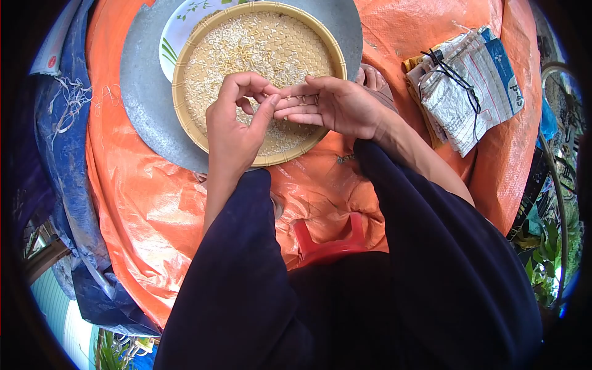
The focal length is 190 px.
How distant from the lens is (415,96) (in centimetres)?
36.2

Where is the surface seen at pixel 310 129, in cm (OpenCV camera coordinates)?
(1.3, -8.7, 32.5)

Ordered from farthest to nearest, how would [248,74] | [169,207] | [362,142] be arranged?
1. [169,207]
2. [362,142]
3. [248,74]

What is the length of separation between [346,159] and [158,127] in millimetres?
439

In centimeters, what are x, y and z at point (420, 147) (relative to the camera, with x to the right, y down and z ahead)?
(16.6, -4.5, 22.8)

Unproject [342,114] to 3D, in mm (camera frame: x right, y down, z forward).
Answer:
(58, -94, 263)

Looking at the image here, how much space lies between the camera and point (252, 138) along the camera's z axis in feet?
0.668

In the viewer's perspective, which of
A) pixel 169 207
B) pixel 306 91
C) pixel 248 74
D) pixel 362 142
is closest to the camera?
pixel 248 74

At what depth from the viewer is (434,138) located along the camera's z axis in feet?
1.380

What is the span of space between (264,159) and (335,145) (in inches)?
6.18

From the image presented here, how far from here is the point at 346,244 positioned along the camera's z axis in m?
0.475

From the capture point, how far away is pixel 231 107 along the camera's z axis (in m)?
0.173

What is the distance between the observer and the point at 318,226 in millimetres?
536

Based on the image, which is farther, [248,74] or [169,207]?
[169,207]

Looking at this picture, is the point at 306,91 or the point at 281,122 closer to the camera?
the point at 306,91

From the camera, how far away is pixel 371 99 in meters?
0.216

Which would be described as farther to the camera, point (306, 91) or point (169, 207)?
point (169, 207)

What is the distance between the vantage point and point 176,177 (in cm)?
38.4

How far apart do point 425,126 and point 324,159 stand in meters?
0.291

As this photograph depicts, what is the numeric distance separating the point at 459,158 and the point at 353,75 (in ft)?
1.427

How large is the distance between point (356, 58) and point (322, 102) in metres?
0.115

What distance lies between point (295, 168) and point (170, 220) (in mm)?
401

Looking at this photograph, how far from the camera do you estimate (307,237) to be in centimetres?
47.8
